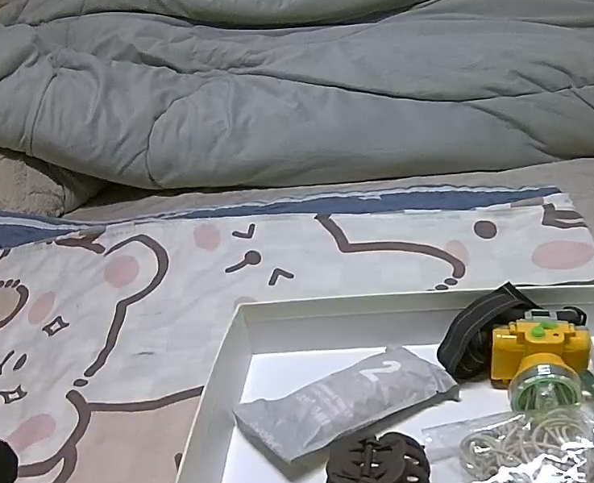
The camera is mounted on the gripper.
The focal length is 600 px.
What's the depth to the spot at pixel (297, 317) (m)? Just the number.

0.487

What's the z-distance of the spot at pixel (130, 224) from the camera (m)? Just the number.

0.698

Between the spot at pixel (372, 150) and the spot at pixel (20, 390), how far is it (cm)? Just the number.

53.4

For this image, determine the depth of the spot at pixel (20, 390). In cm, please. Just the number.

52.2

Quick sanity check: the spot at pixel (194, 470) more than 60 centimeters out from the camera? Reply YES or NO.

NO

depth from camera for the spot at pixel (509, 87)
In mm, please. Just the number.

799

